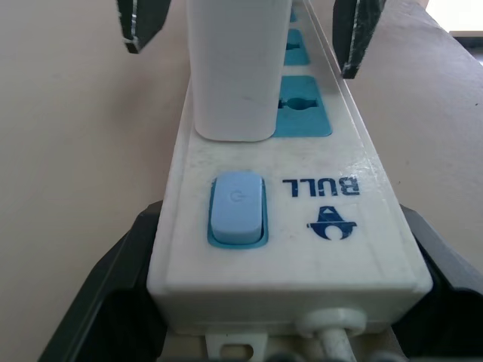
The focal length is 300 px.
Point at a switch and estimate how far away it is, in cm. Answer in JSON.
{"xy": [237, 215], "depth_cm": 6.6}
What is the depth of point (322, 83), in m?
0.105
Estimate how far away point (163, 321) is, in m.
0.071
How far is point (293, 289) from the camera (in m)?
0.060
